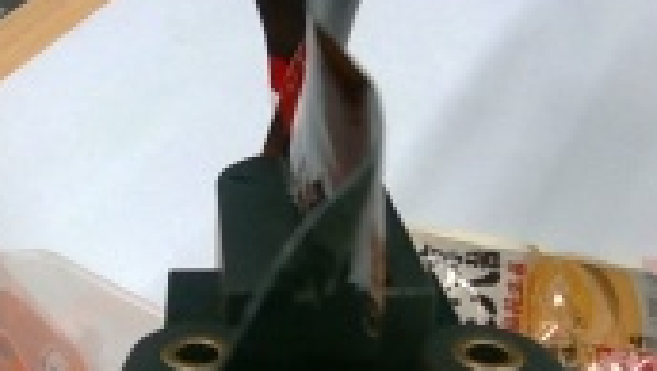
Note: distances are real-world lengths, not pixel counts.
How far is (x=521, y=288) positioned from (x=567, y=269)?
0.024m

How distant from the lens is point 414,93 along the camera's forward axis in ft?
1.621

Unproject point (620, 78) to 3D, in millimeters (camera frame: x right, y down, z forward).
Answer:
(168, -61, 510)

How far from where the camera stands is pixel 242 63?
1.674 feet

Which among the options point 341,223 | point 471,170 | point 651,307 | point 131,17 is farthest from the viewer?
point 131,17

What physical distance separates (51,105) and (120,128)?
49mm

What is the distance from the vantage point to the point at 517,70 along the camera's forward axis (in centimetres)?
51.3

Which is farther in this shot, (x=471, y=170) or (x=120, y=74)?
(x=120, y=74)

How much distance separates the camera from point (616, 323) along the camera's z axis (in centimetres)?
36.0

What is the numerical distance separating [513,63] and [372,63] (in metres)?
0.084

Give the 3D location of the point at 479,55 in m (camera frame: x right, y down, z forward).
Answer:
(0.089, -0.078, 0.523)

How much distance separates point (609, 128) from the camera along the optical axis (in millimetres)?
477

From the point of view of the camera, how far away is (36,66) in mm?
502

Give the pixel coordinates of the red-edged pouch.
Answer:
[326, 174]

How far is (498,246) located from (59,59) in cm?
29.2

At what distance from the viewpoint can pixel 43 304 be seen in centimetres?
33.2

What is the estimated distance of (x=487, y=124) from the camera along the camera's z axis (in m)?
0.475

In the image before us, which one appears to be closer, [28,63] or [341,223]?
[341,223]
